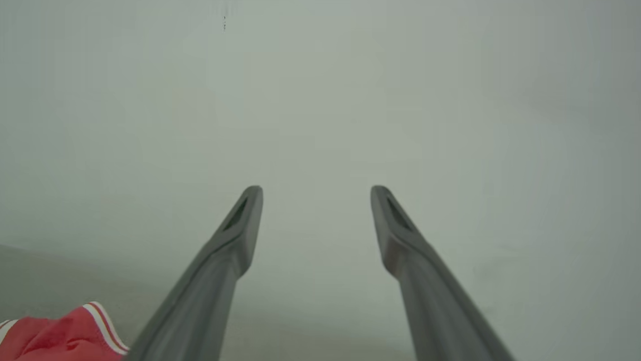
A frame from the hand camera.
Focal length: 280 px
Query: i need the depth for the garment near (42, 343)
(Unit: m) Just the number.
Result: 0.245
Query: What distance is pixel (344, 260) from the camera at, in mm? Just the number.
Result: 602
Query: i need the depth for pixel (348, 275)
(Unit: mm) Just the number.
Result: 605
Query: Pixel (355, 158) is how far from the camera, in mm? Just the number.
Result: 577
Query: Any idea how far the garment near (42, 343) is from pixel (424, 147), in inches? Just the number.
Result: 24.9
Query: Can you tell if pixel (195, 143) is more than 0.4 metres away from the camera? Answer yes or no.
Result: yes
